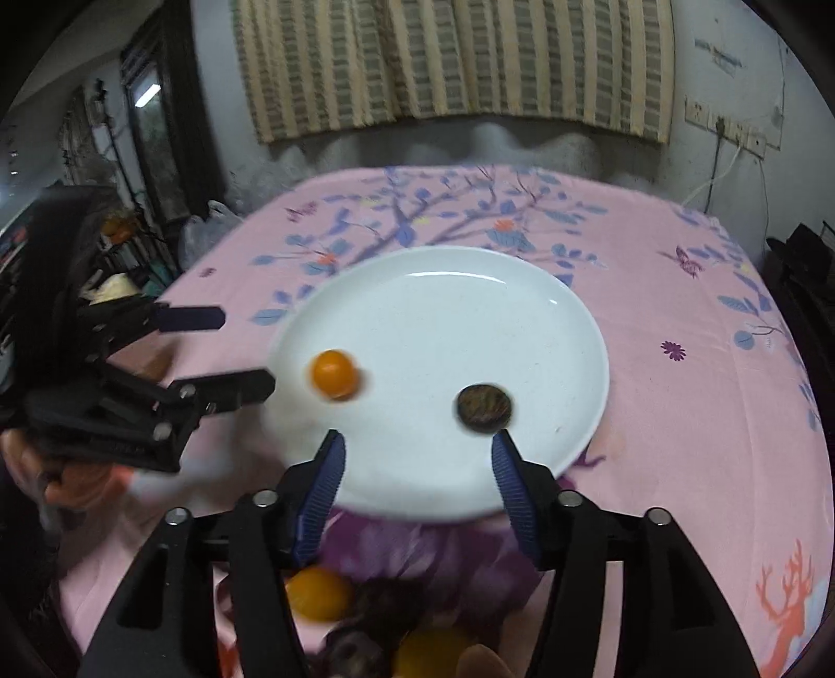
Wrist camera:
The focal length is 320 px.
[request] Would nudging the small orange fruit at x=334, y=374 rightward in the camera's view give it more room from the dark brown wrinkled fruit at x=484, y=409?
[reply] no
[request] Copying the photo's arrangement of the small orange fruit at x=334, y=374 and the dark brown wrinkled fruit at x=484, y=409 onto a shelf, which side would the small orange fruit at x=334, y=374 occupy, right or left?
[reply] left
